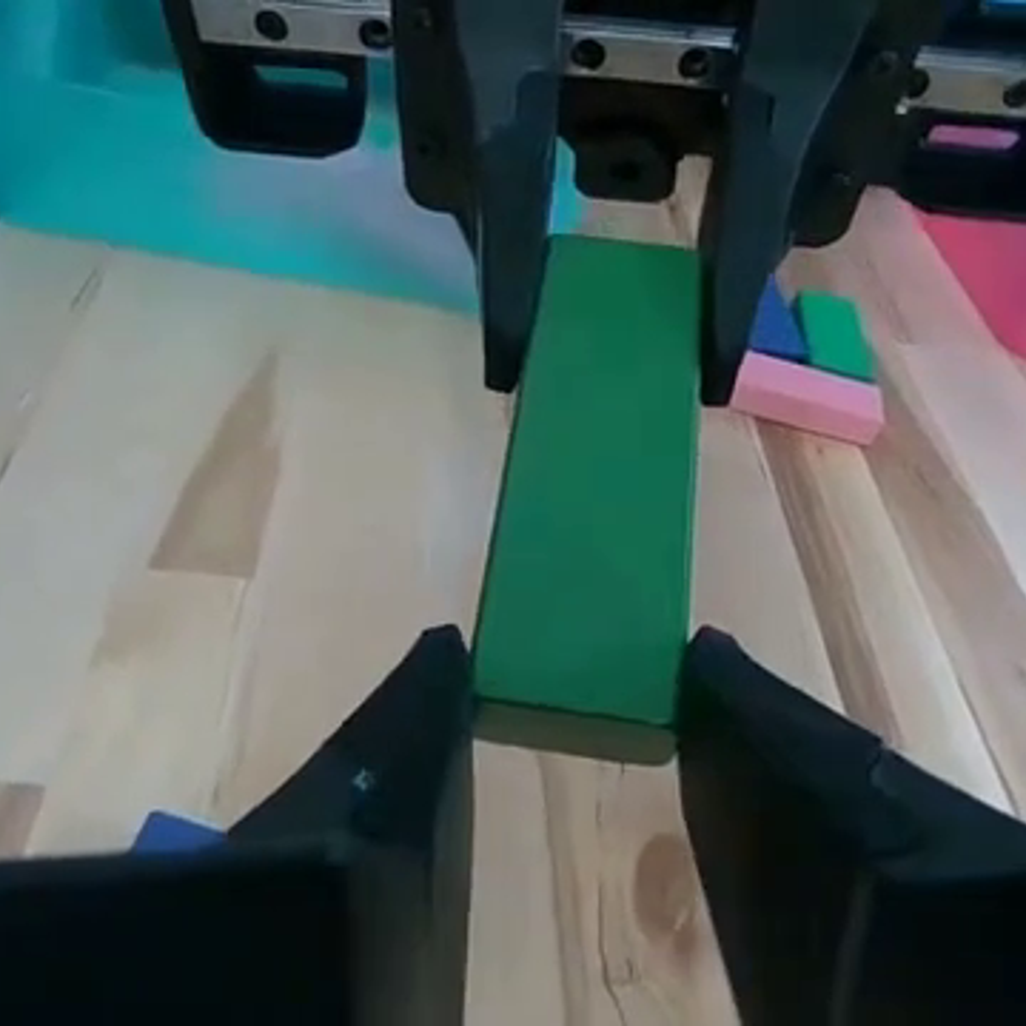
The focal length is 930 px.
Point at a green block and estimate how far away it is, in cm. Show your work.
Pixel: (588, 582)
Edge pixels: (501, 484), (690, 510)
Span in the image = √((690 - 501)² + (510 - 484)²) = 191 px
Actual span ≈ 2.3 cm
Distance = focal length × actual span / span in the image = 930 × 2.3 / 191 = 11.2 cm
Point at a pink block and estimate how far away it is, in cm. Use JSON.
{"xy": [827, 403], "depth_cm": 37.0}
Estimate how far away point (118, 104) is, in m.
0.335
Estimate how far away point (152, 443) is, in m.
0.308
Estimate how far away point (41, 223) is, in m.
0.379
